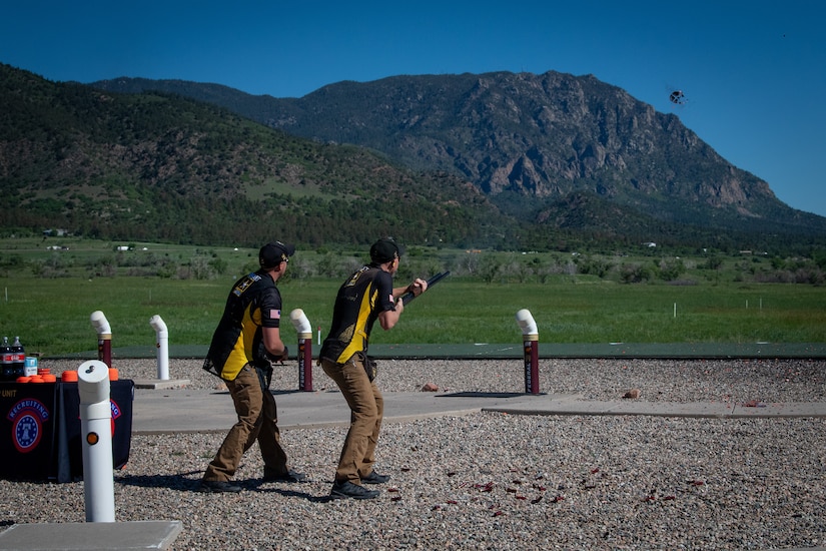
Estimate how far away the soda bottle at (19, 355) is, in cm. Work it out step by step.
Opposite edges: (17, 336), (20, 376)
Physical span ~ 34.9 cm
Span in pixels = sqrt((20 - 17)**2 + (376 - 336)**2) = 40 px
Focal length ~ 1060 px
Depth = focal length * physical span / span in pixels = 1060 * 34.9 / 40 = 924.9 cm
